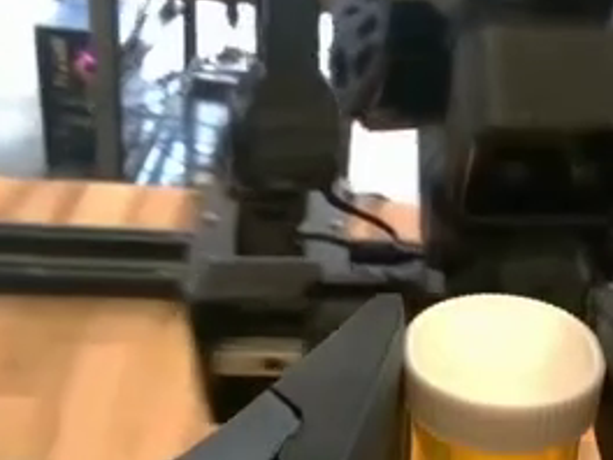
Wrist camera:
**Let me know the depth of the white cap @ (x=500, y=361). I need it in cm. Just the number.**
8.9

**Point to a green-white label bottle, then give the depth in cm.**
not in frame

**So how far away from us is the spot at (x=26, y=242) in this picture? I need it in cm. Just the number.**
62.9

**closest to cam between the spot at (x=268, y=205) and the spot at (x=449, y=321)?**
spot at (x=449, y=321)

